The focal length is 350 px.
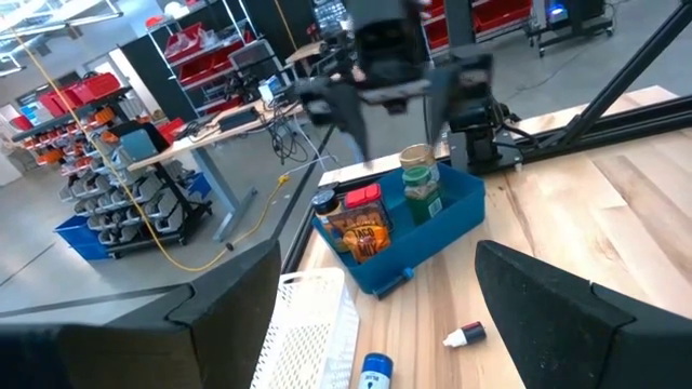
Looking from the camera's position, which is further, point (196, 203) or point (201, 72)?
point (201, 72)

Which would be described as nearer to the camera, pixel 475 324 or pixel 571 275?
pixel 571 275

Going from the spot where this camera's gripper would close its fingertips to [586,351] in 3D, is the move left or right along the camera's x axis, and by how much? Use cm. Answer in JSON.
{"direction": "right", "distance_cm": 3.4}

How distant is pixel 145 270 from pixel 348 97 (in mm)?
2984

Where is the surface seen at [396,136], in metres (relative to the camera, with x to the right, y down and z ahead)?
(0.418, -0.537, 3.092)

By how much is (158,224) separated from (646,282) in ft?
10.04

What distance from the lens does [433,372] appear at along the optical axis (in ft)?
1.28

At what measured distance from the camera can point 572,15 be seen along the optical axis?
3.28m

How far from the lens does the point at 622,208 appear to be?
1.581 ft

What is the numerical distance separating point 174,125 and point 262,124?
862 millimetres

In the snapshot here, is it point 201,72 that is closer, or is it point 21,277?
point 21,277

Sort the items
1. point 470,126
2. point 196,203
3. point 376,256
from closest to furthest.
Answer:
point 376,256 < point 470,126 < point 196,203

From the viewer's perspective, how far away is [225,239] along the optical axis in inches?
107.08

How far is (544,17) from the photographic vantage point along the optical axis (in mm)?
3456

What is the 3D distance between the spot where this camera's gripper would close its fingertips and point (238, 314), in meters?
0.05

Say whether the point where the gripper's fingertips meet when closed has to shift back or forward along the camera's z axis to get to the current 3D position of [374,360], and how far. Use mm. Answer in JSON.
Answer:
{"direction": "forward", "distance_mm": 282}

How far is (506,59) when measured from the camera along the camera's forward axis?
11.982 ft

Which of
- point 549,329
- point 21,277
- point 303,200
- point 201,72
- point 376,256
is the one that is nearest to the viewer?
point 549,329

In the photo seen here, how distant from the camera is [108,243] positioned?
3.01 m

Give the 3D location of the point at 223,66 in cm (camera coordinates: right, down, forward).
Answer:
(-161.2, -168.4, 447.1)

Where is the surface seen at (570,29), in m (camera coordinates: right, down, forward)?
(2.159, -1.637, 3.375)

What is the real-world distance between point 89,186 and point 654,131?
10.875ft

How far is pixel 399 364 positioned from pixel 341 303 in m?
0.10

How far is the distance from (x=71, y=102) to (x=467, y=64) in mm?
2835

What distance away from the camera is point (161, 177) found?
2.83m

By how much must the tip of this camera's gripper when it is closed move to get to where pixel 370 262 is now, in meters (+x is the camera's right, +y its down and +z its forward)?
(0.020, 0.071, 0.381)

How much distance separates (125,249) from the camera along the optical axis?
3.04 meters
